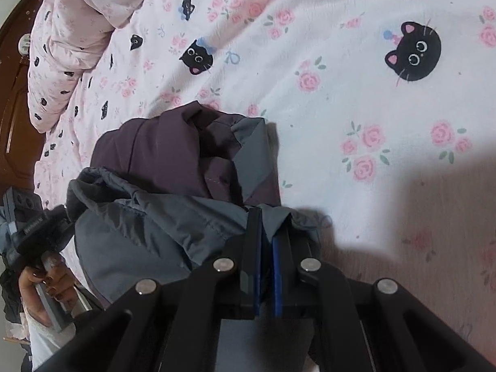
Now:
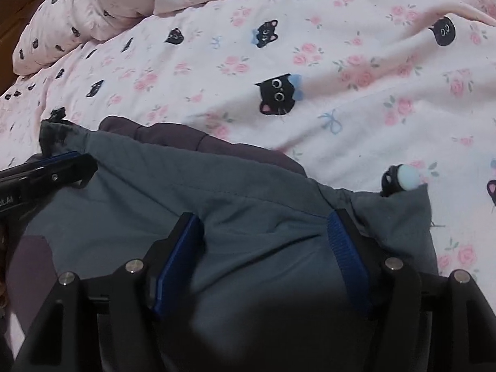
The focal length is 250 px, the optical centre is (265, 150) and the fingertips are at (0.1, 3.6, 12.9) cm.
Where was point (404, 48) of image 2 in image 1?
out of view
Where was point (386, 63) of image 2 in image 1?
out of view
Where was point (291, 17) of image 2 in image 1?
out of view
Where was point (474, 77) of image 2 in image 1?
out of view
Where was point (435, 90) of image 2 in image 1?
out of view
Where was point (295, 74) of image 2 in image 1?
[200, 37]
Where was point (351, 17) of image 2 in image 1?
out of view
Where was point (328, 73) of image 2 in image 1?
[220, 24]
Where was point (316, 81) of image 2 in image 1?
[214, 34]
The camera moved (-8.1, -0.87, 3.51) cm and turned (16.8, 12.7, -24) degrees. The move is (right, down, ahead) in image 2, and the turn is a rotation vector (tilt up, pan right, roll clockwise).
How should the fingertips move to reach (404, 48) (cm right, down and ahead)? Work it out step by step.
Same point in image 1: out of view, so can't triangulate
Depth: about 14.9 cm
Right of the camera: about 10.0 cm
Down from the camera: about -7.4 cm
Offset = (right, down, depth) - fingertips = (10.0, -7.4, 14.9) - (0.1, 3.6, 12.9) = (9.9, -11.0, 2.0) cm
Between the fingers? no
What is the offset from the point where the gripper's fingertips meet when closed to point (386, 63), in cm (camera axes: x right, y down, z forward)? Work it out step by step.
Same point in image 1: out of view, so can't triangulate
Depth: about 15.0 cm
Right of the camera: about 8.4 cm
Down from the camera: about -6.0 cm
Offset = (right, down, depth) - fingertips = (8.4, -6.0, 15.0) - (0.1, 3.6, 12.9) = (8.3, -9.6, 2.1) cm
Between the fingers? no
